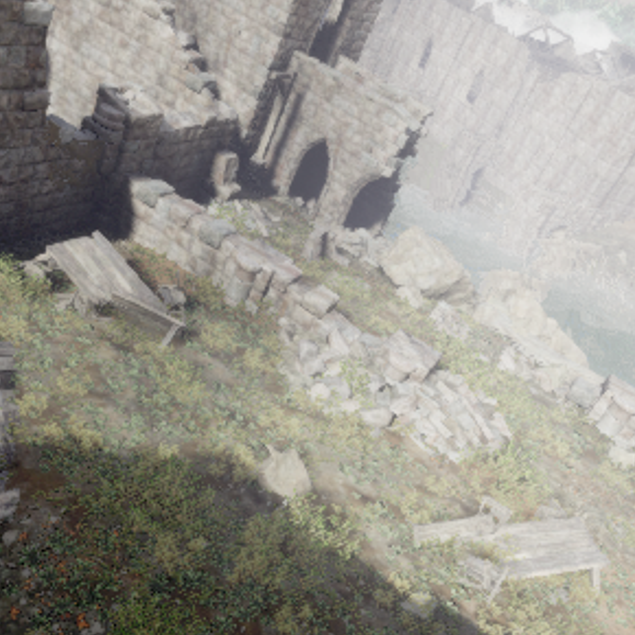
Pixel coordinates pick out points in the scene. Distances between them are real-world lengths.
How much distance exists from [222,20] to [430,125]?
36.8m

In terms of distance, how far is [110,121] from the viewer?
1831 centimetres

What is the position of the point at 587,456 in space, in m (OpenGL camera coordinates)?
(6.81, -3.52, -18.07)

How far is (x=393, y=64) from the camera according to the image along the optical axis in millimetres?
67005

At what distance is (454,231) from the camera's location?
147ft

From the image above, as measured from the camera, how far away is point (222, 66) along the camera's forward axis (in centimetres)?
2794

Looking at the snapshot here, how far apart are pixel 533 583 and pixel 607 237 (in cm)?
3953

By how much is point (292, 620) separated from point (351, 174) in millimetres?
19333

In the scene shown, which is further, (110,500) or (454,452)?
(454,452)

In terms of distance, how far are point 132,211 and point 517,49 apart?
142ft

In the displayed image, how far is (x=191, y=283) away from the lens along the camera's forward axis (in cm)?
1872

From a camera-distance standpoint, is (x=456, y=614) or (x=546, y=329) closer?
(x=456, y=614)

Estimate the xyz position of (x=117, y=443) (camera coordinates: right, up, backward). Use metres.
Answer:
(-3.63, -2.25, -12.45)

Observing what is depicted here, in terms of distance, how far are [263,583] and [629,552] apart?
8.56 m

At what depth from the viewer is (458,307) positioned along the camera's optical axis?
25.6 metres

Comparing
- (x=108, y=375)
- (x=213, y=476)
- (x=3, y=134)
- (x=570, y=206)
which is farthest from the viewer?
(x=570, y=206)

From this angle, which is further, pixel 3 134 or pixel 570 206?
pixel 570 206

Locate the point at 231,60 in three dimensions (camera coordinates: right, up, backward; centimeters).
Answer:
(-349, 1021, -2764)

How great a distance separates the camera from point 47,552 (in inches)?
392

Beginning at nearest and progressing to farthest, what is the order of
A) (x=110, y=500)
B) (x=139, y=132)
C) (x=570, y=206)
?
(x=110, y=500) → (x=139, y=132) → (x=570, y=206)

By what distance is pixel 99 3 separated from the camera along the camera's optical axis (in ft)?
78.2

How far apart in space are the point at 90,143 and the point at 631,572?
1597cm

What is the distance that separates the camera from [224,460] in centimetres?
1299
